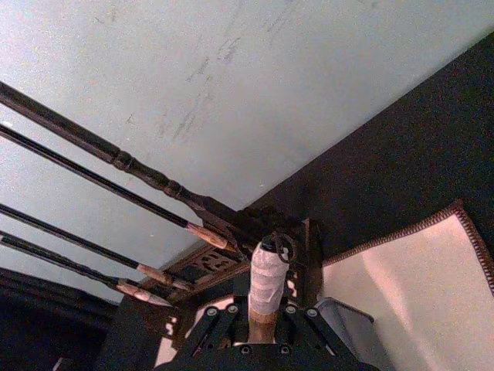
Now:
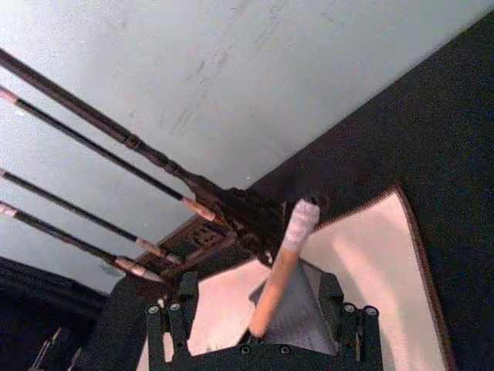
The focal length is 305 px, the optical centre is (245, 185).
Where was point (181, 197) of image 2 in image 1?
[186, 223]
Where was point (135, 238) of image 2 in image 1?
[136, 264]
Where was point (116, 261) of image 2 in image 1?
[118, 287]
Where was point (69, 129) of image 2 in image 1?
[43, 149]
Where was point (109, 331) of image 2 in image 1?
[117, 347]
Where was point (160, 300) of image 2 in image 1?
[168, 325]
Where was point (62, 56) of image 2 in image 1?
[46, 57]
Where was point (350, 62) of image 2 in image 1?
[381, 50]
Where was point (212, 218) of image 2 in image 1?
[224, 246]
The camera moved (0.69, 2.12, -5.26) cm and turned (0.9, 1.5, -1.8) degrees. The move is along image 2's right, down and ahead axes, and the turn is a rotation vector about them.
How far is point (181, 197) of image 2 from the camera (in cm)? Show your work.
Same point in image 1: (186, 223)
Lens distortion: small
With the camera's turn undone = (186, 223) rotated by (-0.9, -1.5, 1.8) degrees = (176, 226)
Parallax in y = 226 - 197 = 29 px
Pixels from centre = 226 - 185 = 41 px
Depth = (focal length × move down - pixels from centre × move ahead) / parallax = (305 × 2.12 - 41 × (-5.26)) / 29 = (646.6 - (-215.66)) / 29 = 862.26 / 29 = 29.7 cm
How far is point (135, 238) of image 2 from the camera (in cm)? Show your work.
Same point in image 1: (136, 264)
Lens distortion: small
With the camera's turn undone = (136, 264) rotated by (-0.9, -1.5, 1.8) degrees = (124, 266)
Parallax in y = 266 - 238 = 28 px
Pixels from centre = 266 - 185 = 81 px
Depth = (focal length × move down - pixels from centre × move ahead) / parallax = (305 × 2.12 - 81 × (-5.26)) / 28 = (646.6 - (-426.06)) / 28 = 1072.66 / 28 = 38.3 cm
